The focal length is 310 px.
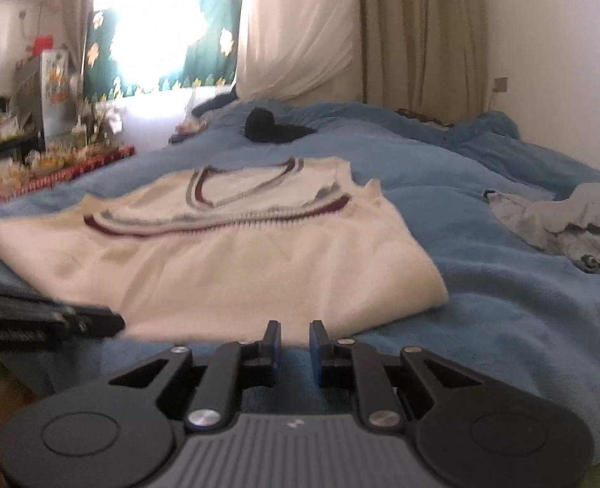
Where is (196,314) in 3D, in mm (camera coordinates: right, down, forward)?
(-60, 40, 167)

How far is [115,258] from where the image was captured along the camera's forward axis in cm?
23.3

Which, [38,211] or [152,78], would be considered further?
[152,78]

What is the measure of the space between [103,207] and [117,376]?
16.12 inches

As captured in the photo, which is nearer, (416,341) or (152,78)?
(416,341)

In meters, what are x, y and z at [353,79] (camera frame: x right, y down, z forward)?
(0.320, -0.980, 1.625)

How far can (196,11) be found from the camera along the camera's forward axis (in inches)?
63.98

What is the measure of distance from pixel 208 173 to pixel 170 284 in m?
0.382

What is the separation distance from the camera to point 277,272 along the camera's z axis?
0.643 ft

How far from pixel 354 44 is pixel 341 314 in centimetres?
185.9

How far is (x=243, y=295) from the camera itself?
18.0cm

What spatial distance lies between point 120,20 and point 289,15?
4.811ft

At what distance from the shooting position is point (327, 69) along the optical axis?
65.14 inches

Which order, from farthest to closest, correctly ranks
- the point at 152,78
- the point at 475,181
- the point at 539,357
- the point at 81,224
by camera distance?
the point at 152,78
the point at 475,181
the point at 81,224
the point at 539,357

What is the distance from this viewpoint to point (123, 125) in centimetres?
213.9

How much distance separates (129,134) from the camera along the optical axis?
2.177m

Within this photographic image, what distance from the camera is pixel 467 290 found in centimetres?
16.1

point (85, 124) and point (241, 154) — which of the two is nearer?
point (241, 154)

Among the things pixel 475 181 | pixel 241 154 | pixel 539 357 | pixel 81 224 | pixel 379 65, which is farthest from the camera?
pixel 379 65

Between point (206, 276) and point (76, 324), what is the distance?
94 mm

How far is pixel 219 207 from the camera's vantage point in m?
0.362

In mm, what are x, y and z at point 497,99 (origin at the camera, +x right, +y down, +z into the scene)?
(1112, -825, 1327)

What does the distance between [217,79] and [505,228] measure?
2090mm
